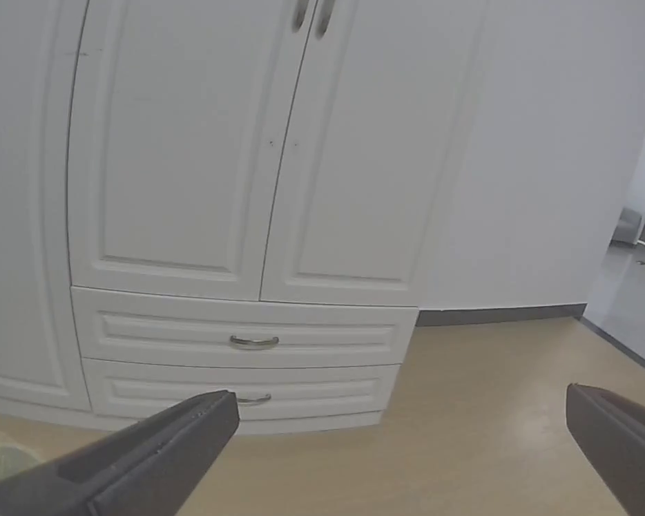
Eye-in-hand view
<question>the surface at column 530, row 48 further than 100 inches from cam</question>
<answer>no</answer>
<question>which is nearer, the surface at column 523, row 258 or the surface at column 228, row 295</question>
<answer>the surface at column 228, row 295</answer>
<question>Say the depth of the surface at column 300, row 392.</question>
<answer>36.3 inches</answer>
<question>Let me know the depth of the surface at column 475, row 219.</question>
<answer>57.4 inches</answer>
<question>Estimate the camera's range to the surface at column 239, row 224.</question>
<answer>27.7 inches</answer>
